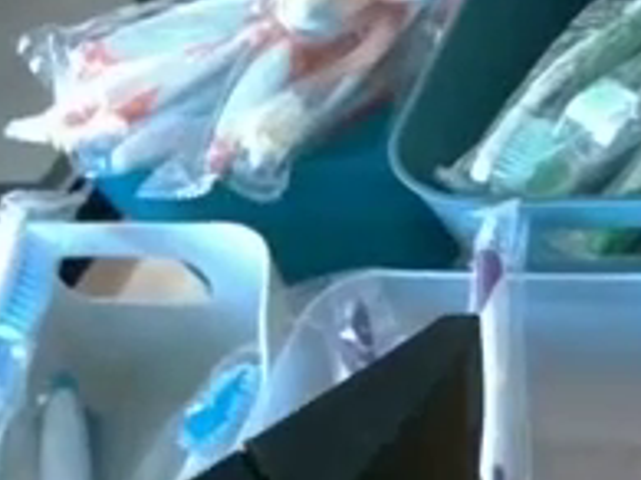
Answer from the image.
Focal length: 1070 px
1. I'm trying to figure out if the spot at pixel 346,162 or the spot at pixel 336,373 is closer to the camera. Which?
a) the spot at pixel 336,373
b) the spot at pixel 346,162
a) the spot at pixel 336,373
2. I need to know if the white bin at 622,461 is closer than 20 cm to the camera.
a) No
b) Yes
a) No
3. In three-dimensional space, how far apart are the white bin at 622,461 and the spot at pixel 261,133?
a) 14.9 cm
b) 29.5 cm
a) 14.9 cm
4. From the camera's point of view, which is nearer: the spot at pixel 458,287 or the spot at pixel 261,133?
a) the spot at pixel 458,287
b) the spot at pixel 261,133
a) the spot at pixel 458,287
5. please estimate depth for the spot at pixel 264,106
a) 123.9 cm
b) 230.1 cm
c) 66.7 cm
d) 35.9 cm
d) 35.9 cm
6. What depth would a depth sensor at the camera report for the spot at pixel 336,93?
a) 38.2 cm
b) 26.6 cm
c) 18.5 cm
d) 12.9 cm
a) 38.2 cm
7. the camera and the spot at pixel 343,313 more than 60 cm apart?
a) No
b) Yes
a) No
